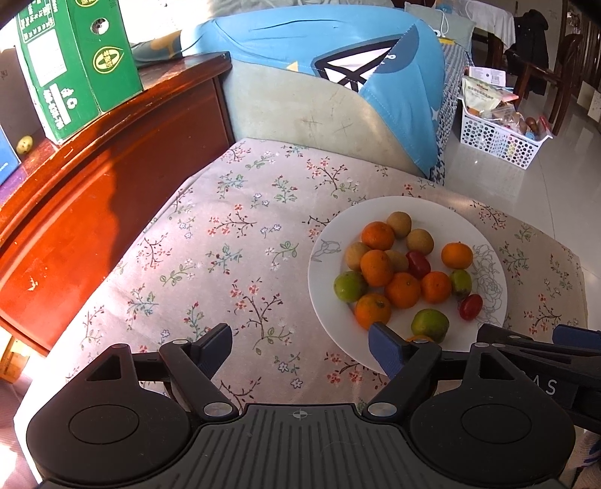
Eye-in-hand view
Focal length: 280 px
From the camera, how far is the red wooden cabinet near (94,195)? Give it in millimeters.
It's 261 mm away.

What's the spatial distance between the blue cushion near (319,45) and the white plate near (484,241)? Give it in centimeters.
Somewhere around 30.3 cm.

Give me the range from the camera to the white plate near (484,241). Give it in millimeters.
The camera is 266 mm from the white plate near (484,241).

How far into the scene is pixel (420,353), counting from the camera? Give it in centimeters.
Around 8.7 cm.

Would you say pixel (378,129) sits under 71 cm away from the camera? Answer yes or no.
yes

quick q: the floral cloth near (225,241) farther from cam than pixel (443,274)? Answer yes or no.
yes

